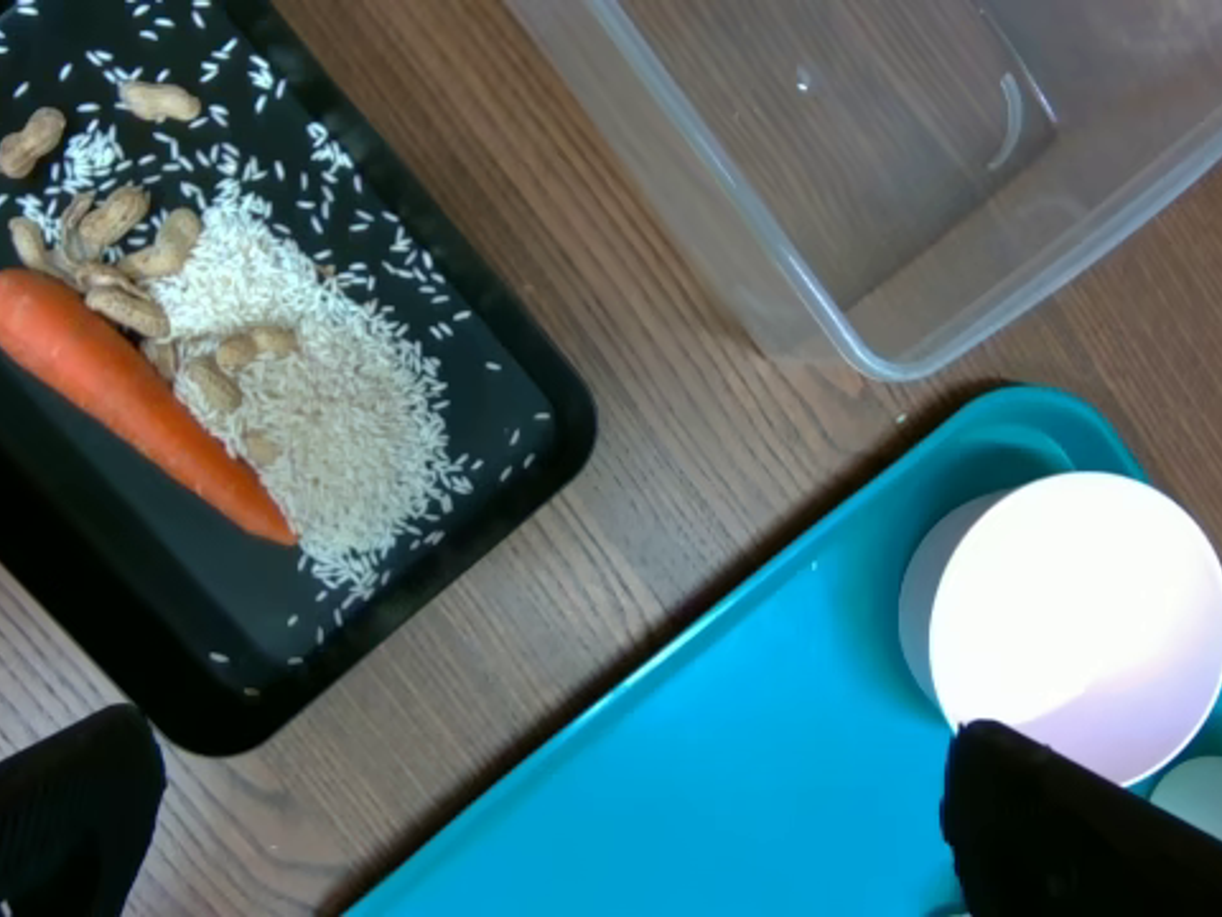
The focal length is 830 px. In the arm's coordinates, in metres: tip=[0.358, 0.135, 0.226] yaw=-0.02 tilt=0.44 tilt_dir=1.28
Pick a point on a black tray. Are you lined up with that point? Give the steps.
Black tray: pixel (154, 582)
Where the gripper would land: (476, 527)
Error right in the image ≈ -0.121 m
Error up in the image ≈ -0.021 m
Image right, in the arm's axes = (cos(yaw), sin(yaw)) = (cos(-0.02), sin(-0.02)) = (1.000, -0.020)
Image up, in the arm's axes = (-sin(yaw), cos(yaw)) = (0.020, 1.000)
Move = error right × image right + error up × image up = -0.121 × (1.000, -0.020) + (-0.021) × (0.020, 1.000) = (-0.121, -0.019) m
Target = tip + move = (0.358, 0.135) + (-0.121, -0.019) = (0.237, 0.116) m
Length of the move = √((-0.121)² + (-0.019)²) = 0.122 m
Lined up (within 0.02 m)? 0.122 ≥ 0.02, so no
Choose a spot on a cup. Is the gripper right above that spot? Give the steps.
Cup: pixel (1065, 599)
Where the gripper would land: (476, 527)
Error right in the image ≈ 0.237 m
Error up in the image ≈ -0.027 m
Image right, in the arm's axes = (cos(yaw), sin(yaw)) = (cos(-0.02), sin(-0.02)) = (1.000, -0.020)
Image up, in the arm's axes = (-sin(yaw), cos(yaw)) = (0.020, 1.000)
Move = error right × image right + error up × image up = 0.237 × (1.000, -0.020) + (-0.027) × (0.020, 1.000) = (0.236, -0.032) m
Target = tip + move = (0.358, 0.135) + (0.236, -0.032) = (0.594, 0.103) m
Length of the move = √(0.236² + (-0.032)²) = 0.238 m
Lined up (within 0.02 m)? 0.238 ≥ 0.02, so no
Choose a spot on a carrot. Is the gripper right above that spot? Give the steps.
Carrot: pixel (57, 340)
Where the gripper would land: (476, 527)
Error right in the image ≈ -0.143 m
Error up in the image ≈ 0.066 m
Image right, in the arm's axes = (cos(yaw), sin(yaw)) = (cos(-0.02), sin(-0.02)) = (1.000, -0.020)
Image up, in the arm's axes = (-sin(yaw), cos(yaw)) = (0.020, 1.000)
Move = error right × image right + error up × image up = -0.143 × (1.000, -0.020) + 0.066 × (0.020, 1.000) = (-0.142, 0.069) m
Target = tip + move = (0.358, 0.135) + (-0.142, 0.069) = (0.216, 0.204) m
Length of the move = √((-0.142)² + 0.069²) = 0.158 m
Lined up (within 0.02 m)? 0.158 ≥ 0.02, so no
